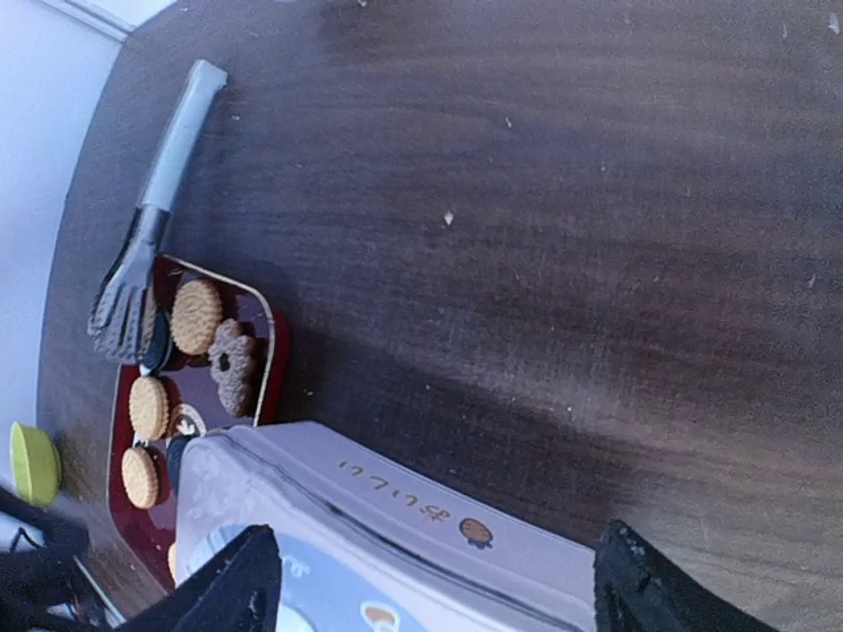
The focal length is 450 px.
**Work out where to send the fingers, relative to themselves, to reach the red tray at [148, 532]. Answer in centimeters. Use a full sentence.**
Using the gripper's own axes, the move from the fingertips to the red tray at [148, 532] is 22.8 centimeters left, 18.9 centimeters down and 12.4 centimeters forward.

